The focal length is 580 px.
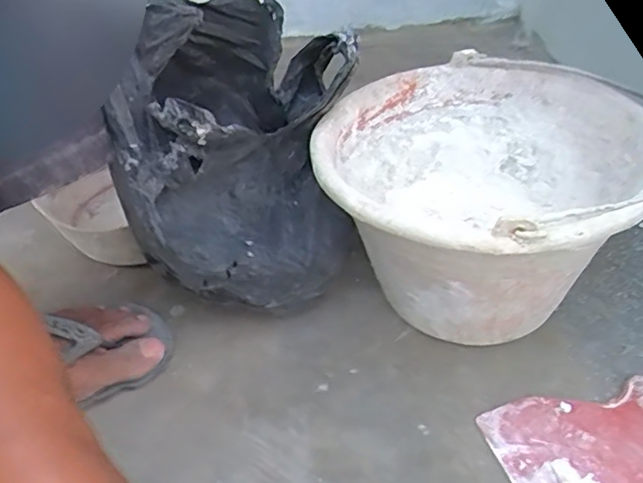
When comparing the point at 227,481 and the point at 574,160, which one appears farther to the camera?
the point at 574,160

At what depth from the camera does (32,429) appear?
9.06 inches

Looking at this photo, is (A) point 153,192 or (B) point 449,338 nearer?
(A) point 153,192

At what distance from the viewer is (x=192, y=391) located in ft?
1.529

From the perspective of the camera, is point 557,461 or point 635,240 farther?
point 635,240

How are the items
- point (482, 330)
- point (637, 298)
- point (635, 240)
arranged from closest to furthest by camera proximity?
point (482, 330)
point (637, 298)
point (635, 240)

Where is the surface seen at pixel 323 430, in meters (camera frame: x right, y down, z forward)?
(0.001, 0.139, 0.423)

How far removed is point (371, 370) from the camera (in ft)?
1.500

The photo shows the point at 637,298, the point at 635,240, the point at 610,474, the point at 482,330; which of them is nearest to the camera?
the point at 610,474

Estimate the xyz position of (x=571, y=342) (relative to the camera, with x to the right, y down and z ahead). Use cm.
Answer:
(20.7, 8.4, 47.1)

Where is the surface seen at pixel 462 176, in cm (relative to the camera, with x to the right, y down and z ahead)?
(13.6, -6.2, 55.4)

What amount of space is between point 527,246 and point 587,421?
16.7cm

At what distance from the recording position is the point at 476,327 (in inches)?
17.48

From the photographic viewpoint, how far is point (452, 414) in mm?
422

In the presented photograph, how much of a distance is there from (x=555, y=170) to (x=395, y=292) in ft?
0.646

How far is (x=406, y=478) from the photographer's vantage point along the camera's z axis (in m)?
0.388

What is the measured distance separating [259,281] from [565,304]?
0.881 feet

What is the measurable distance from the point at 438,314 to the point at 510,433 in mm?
100

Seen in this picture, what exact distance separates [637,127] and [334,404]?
1.067 feet

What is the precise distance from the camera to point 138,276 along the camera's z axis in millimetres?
581

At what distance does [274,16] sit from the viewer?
48.1cm

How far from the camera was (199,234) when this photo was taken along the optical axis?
0.438 meters
